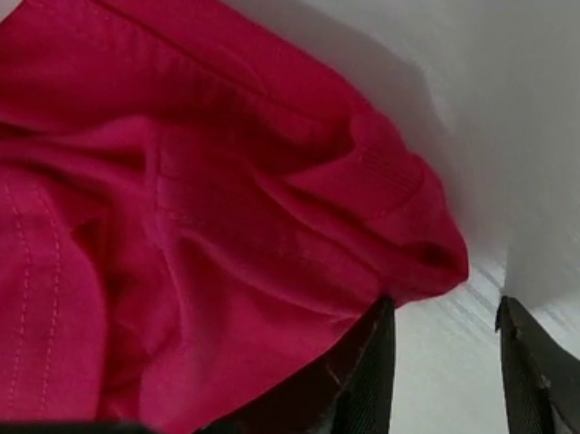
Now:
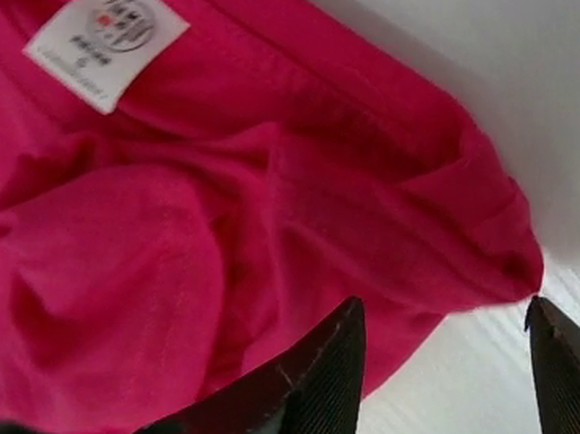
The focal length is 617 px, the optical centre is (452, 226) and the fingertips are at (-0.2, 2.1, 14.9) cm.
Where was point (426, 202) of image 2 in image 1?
[324, 195]
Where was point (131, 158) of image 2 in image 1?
out of view
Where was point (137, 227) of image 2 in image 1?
out of view
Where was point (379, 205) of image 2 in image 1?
[273, 201]
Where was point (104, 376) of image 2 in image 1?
out of view
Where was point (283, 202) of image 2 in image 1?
[172, 205]
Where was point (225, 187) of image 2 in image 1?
[90, 190]
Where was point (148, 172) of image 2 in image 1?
out of view
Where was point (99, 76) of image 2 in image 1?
out of view
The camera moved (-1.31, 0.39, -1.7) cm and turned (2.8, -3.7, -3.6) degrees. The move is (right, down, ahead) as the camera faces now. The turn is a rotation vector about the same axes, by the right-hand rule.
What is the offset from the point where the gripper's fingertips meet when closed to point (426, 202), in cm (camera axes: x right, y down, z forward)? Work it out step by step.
Match in image 1: (324, 195)
Lens distortion: small
Without the rotation = (324, 195) rotated by (-2.8, 3.7, 3.6) degrees = (366, 219)
Parallax in x = 366 - 426 = -60 px
Pixels from centre = 366 - 452 = -86 px
Depth = (focal length · move right - pixels from centre · move ahead) / parallax = (617 · (-1.31) - (-86) · (-1.7)) / (-60) = (-808.27 - 146.2) / (-60) = -954.47 / (-60) = 15.9 cm
Right of the camera = (x - centre x) · depth / focal length = (426 - 452) · 15.9 / 617 = -0.7 cm
Down from the camera = (y - centre y) · depth / focal length = (202 - 226) · 15.9 / 617 = -0.6 cm
From the fingertips = (right, down, depth) - fingertips = (-0.7, -0.6, 15.9) - (-0.2, 2.1, 14.9) = (-0.5, -2.7, 1.0) cm
Between the fingers? no
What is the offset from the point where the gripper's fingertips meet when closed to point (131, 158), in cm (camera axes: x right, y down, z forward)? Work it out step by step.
Match in image 1: out of view, so can't triangulate
Estimated depth ≈ 16.6 cm
Right of the camera = (x - centre x) · depth / focal length = (131 - 452) · 16.6 / 617 = -8.6 cm
Down from the camera = (y - centre y) · depth / focal length = (158 - 226) · 16.6 / 617 = -1.8 cm
From the fingertips = (right, down, depth) - fingertips = (-8.6, -1.8, 16.6) - (-0.2, 2.1, 14.9) = (-8.4, -3.9, 1.7) cm
Between the fingers? no
